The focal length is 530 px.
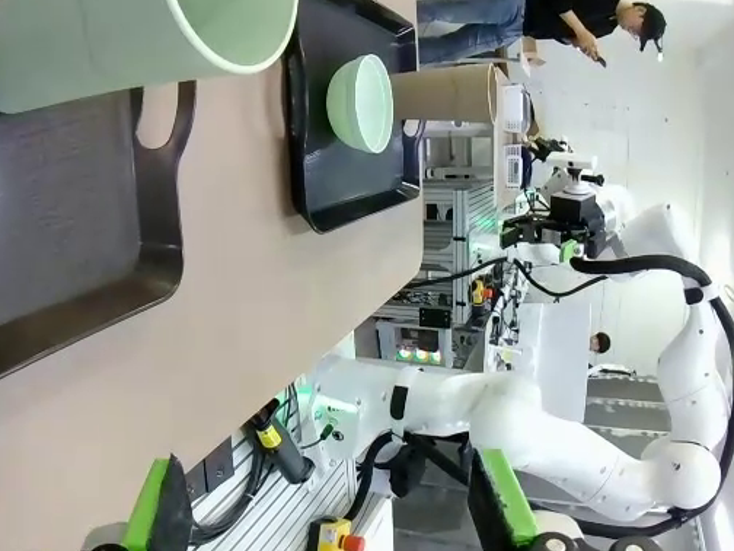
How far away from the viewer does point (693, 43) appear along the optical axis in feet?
12.114

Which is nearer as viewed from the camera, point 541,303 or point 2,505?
point 2,505

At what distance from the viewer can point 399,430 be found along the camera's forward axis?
891 mm

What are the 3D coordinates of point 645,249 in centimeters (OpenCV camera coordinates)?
(45.9, -4.8, 79.0)

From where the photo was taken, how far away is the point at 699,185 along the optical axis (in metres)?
4.224

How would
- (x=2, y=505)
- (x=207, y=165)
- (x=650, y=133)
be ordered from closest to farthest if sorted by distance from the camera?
1. (x=2, y=505)
2. (x=207, y=165)
3. (x=650, y=133)

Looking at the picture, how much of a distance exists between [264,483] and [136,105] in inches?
24.89

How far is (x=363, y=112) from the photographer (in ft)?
1.813

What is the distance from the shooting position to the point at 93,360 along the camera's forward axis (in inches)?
12.27

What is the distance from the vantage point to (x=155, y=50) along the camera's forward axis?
0.524 ft

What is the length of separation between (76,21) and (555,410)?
258.4 cm

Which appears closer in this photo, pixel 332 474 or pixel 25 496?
pixel 25 496

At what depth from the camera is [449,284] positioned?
244.2 cm

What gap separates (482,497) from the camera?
4.86 inches

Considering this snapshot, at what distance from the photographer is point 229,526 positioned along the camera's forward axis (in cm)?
67.2

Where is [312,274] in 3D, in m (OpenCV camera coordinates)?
(-0.061, -0.001, 0.591)

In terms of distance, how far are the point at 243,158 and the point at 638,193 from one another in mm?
4908

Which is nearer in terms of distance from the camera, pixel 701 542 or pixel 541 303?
pixel 541 303

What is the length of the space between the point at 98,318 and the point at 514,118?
2.138m

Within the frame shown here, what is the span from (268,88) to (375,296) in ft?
1.242

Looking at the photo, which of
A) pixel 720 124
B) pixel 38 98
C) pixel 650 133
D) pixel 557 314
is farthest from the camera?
pixel 650 133

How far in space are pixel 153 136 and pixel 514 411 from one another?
2.175ft

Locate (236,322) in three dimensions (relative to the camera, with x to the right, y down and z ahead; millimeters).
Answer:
(-117, 41, 461)
